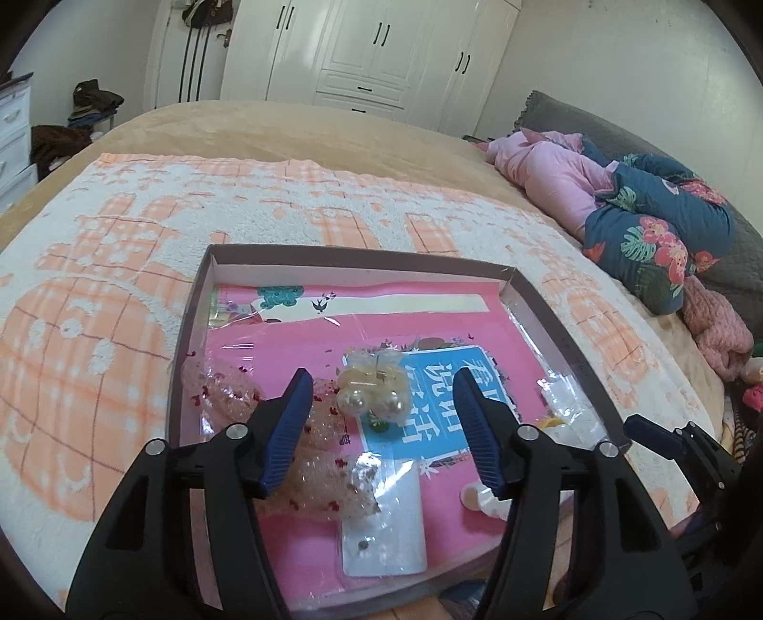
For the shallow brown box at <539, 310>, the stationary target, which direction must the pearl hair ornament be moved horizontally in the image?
right
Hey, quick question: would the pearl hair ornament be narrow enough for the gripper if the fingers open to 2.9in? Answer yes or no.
yes
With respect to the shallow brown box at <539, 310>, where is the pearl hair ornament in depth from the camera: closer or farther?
closer
